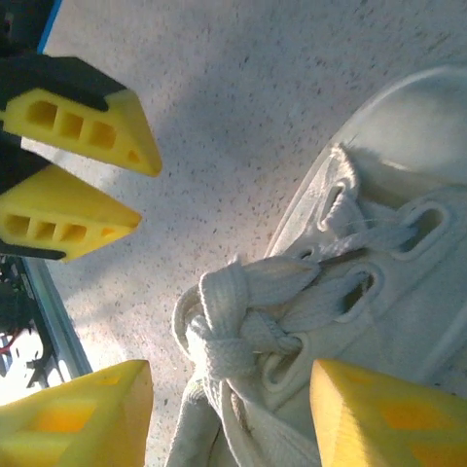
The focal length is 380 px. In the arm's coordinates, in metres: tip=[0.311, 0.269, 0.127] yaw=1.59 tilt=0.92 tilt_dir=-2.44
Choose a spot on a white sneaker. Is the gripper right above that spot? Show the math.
White sneaker: pixel (404, 238)
Spot straight below the gripper: (323, 360)
Gap right in the picture ≈ 0.027 m
Gap up in the picture ≈ 0.040 m
Picture right, in the arm's axes = (cos(yaw), sin(yaw)) = (cos(1.59), sin(1.59)) = (-0.019, 1.000)
Picture up, in the arm's axes = (-sin(yaw), cos(yaw)) = (-1.000, -0.019)
Move = gap right · picture right + gap up · picture up = 0.027 · (-0.019, 1.000) + 0.040 · (-1.000, -0.019) = (-0.041, 0.026) m
New position = tip + move = (0.311, 0.269) + (-0.041, 0.026) = (0.270, 0.295) m
Length of the move = √((-0.041)² + 0.026²) = 0.049 m
Lined up (within 0.02 m)? 0.049 ≥ 0.02, so no
